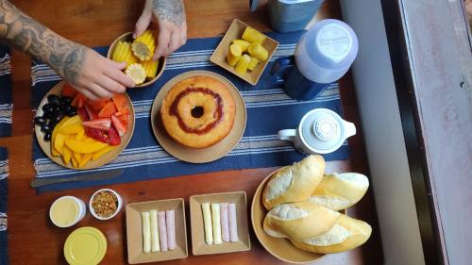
Need depth of the point at (135, 38) from the camera. 1.27 metres, roughly.
Depth estimate for the point at (312, 54), please. Somewhere near 1.12 metres.
Which lies at the greater depth: the white bread roll at (338, 237) or the fruit plate at (91, 162)? I'd go with the fruit plate.
How much is the distance from the round cake with hole at (198, 111) to the point at (135, 38)? Just about 0.25 metres.
